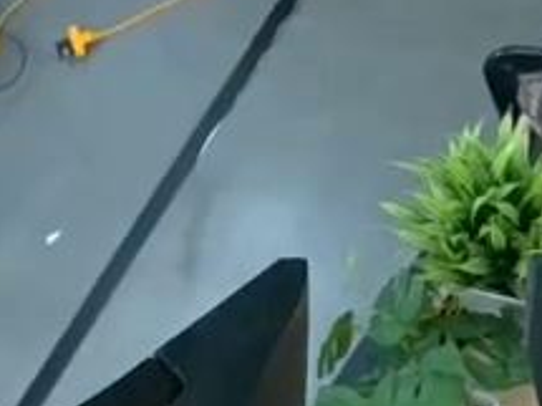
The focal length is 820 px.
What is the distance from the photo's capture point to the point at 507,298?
496mm

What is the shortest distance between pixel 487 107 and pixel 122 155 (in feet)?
3.382

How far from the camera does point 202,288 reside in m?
1.877

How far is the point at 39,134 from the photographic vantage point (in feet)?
8.325

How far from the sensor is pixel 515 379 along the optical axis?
45.4 cm

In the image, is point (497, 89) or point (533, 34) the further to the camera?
point (533, 34)

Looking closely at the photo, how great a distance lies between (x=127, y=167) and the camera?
2256mm

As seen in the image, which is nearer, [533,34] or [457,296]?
[457,296]

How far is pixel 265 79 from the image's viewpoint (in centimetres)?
221.4

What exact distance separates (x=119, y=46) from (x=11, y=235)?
2.355ft

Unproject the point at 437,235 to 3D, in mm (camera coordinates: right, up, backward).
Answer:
(103, -20, -501)

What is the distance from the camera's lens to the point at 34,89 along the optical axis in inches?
106.86

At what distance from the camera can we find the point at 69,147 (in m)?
2.434

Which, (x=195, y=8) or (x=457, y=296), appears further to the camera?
(x=195, y=8)

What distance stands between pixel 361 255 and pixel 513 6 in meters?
0.753

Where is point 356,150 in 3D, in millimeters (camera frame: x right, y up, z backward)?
(203, 126, -1910)

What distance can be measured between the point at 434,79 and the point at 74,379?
1.083 meters

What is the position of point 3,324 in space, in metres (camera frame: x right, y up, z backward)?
(-0.665, -0.300, -2.108)

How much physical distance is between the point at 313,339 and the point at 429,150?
509 millimetres

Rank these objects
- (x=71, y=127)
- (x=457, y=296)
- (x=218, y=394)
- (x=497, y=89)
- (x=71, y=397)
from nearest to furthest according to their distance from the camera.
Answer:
1. (x=218, y=394)
2. (x=457, y=296)
3. (x=497, y=89)
4. (x=71, y=397)
5. (x=71, y=127)

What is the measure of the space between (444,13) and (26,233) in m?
1.267

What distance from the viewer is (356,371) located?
1.669ft

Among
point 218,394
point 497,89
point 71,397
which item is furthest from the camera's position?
point 71,397
